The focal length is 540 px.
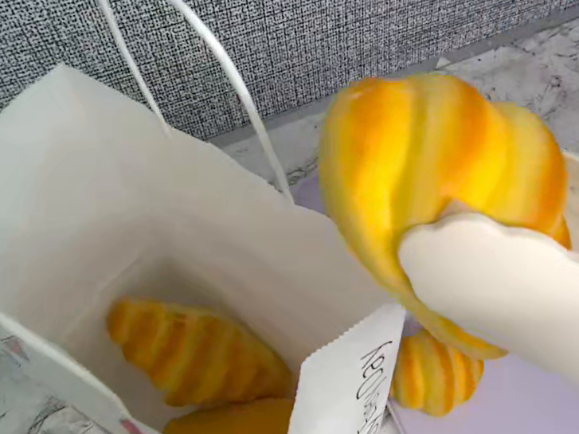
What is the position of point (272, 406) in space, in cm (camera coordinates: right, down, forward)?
(-1.0, 14.2, 42.5)

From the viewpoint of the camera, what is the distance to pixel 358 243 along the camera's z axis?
0.128 meters

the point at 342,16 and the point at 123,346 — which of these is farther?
the point at 342,16

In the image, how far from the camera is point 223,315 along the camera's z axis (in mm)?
426

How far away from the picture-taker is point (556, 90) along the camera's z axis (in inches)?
25.22

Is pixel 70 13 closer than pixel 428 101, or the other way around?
pixel 428 101

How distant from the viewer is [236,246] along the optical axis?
0.331m

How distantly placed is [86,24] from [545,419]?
0.527 metres

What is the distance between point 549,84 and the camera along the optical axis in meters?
0.646

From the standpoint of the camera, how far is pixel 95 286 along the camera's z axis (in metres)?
0.405

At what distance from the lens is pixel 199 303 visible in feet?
1.558

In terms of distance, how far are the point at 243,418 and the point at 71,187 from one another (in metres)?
0.202

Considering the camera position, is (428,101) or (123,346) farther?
(123,346)

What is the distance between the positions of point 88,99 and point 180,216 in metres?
0.083

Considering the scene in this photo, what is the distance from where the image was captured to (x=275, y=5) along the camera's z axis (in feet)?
1.906

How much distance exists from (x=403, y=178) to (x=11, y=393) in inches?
18.69

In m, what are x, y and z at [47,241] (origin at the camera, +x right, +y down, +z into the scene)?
(-0.139, 0.015, 0.342)

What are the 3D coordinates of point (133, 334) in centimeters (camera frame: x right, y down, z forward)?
(-11.2, 8.4, 41.6)

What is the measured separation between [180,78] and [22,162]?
1.039 feet

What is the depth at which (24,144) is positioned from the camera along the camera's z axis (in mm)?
301

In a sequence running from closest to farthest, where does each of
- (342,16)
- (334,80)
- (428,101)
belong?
1. (428,101)
2. (342,16)
3. (334,80)

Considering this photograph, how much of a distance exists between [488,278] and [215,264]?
288 millimetres

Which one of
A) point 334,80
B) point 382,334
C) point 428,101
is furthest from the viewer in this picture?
point 334,80
